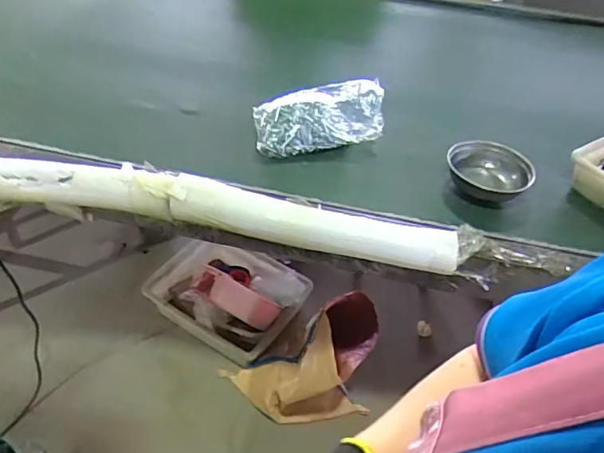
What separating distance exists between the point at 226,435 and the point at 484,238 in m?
1.061

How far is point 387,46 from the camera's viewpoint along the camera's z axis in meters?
1.501

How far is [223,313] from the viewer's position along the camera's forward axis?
5.584 ft

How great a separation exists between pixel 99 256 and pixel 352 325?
1.072m

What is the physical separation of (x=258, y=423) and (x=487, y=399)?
56.03 inches

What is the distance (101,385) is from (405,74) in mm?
1355

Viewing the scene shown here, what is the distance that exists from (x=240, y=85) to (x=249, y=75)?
0.268ft

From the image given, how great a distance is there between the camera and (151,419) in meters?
1.571

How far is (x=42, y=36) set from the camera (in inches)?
45.09

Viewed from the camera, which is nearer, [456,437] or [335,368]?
[456,437]

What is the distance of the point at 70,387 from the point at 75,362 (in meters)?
0.092

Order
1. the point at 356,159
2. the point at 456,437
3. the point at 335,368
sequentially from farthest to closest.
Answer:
the point at 335,368, the point at 356,159, the point at 456,437

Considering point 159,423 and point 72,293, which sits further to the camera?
point 72,293

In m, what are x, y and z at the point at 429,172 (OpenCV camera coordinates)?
(0.270, -0.114, 1.077)

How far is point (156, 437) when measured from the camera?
60.21 inches

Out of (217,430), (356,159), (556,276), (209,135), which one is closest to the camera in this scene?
(556,276)

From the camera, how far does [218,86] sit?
1.189 metres

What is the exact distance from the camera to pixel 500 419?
0.237 m

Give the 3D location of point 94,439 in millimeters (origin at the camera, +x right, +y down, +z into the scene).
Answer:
(-610, 626, 1495)

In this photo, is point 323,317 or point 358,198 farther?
point 323,317

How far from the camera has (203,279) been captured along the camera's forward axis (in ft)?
5.617

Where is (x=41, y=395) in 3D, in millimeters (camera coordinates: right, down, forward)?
(-833, 538, 1626)

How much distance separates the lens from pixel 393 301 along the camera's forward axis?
1836 millimetres
